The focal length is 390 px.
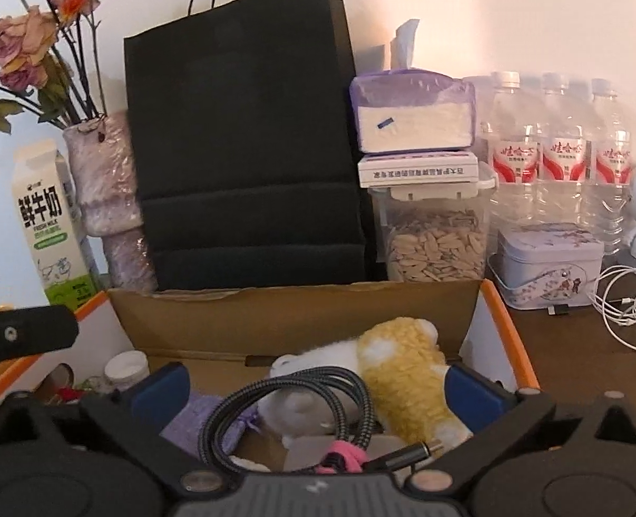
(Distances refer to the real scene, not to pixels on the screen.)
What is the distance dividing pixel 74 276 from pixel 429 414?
1.526 ft

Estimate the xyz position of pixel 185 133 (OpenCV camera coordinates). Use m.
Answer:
(-0.141, -0.134, 0.387)

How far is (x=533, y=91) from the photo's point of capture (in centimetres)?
36.5

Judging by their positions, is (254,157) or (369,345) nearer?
(369,345)

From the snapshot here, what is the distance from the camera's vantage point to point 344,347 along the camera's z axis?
24.2 centimetres

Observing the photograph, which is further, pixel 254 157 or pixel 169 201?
pixel 169 201

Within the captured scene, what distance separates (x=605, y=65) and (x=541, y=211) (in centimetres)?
21.7

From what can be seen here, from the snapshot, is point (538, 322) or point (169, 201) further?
point (169, 201)

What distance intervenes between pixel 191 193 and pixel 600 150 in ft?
1.526

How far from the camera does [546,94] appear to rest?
14.25 inches

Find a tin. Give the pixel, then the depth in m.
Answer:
(549, 262), 0.321 m

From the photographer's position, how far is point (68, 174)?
43.1 cm

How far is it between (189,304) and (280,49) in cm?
24.4

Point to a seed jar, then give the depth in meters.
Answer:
(433, 236), 0.357 meters

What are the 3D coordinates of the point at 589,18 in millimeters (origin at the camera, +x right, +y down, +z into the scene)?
(329, -298, 323)

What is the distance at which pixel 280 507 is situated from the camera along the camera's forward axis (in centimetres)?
4.8

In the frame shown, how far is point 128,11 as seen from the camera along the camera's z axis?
0.444 m

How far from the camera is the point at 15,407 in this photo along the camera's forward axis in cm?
6.4

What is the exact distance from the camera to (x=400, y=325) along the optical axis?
0.790ft

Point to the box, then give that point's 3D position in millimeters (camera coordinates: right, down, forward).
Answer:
(296, 315), at (-17, 44, 298)

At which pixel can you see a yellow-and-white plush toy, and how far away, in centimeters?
[401, 368], 21.2 centimeters

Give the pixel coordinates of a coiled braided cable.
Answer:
(296, 405)
